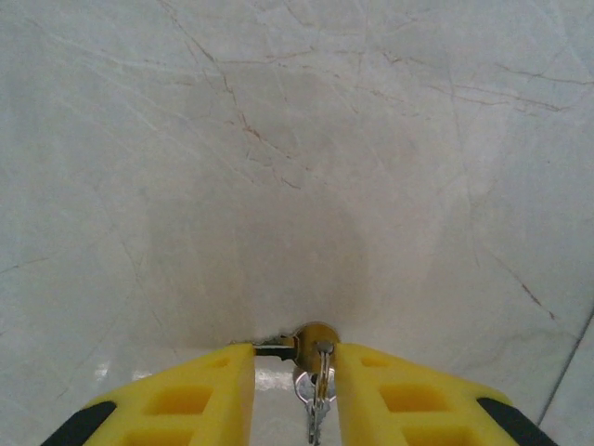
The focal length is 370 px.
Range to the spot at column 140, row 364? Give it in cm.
9.8 cm

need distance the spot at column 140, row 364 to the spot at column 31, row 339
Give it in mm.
28 mm

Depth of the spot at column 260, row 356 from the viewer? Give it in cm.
10.2 cm

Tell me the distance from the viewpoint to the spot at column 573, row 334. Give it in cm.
11.1 cm

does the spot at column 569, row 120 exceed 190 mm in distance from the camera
nope

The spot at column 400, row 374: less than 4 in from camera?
yep

